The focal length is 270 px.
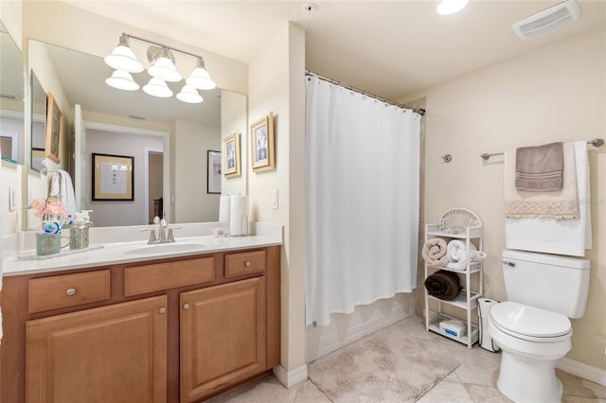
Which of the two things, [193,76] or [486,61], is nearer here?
[193,76]

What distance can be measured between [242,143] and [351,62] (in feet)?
3.58

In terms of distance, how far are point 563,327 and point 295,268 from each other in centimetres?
154

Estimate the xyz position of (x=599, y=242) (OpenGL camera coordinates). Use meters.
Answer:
(1.90, -0.26, -1.71)

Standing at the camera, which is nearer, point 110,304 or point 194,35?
point 110,304

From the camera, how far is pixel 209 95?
2.01 metres

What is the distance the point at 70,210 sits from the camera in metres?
1.54

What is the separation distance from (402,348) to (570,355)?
1076 mm

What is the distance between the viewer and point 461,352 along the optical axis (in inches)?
79.8

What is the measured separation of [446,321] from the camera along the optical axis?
2.35 m

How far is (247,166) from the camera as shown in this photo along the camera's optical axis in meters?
2.10

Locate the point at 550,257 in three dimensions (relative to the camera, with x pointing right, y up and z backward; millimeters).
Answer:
(1644, -374, -1772)

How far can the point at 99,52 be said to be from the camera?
1605 mm

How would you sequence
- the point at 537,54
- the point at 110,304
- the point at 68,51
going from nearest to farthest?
the point at 110,304 < the point at 68,51 < the point at 537,54

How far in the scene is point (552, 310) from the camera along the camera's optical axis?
1.73 metres

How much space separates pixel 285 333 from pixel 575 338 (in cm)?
194

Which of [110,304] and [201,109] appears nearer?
[110,304]

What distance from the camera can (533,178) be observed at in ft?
6.13

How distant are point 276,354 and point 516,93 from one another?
102 inches

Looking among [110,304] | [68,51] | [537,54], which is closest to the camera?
[110,304]

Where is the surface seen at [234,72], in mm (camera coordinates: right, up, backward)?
(-532, 1001, -2068)

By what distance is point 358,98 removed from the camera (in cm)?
211

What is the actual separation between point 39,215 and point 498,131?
3.04m
